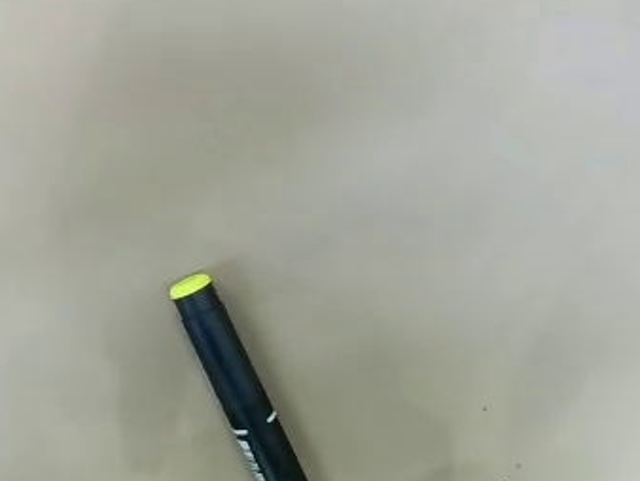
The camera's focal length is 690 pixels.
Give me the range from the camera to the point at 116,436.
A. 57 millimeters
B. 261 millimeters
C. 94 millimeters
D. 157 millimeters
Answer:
D
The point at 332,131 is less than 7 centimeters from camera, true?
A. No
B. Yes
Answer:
A
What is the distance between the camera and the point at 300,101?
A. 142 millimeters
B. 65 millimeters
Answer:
A
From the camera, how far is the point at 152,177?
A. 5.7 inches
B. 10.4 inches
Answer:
A
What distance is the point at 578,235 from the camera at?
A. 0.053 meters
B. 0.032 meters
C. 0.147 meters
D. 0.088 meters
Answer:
C
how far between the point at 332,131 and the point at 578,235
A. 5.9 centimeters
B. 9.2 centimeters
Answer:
A
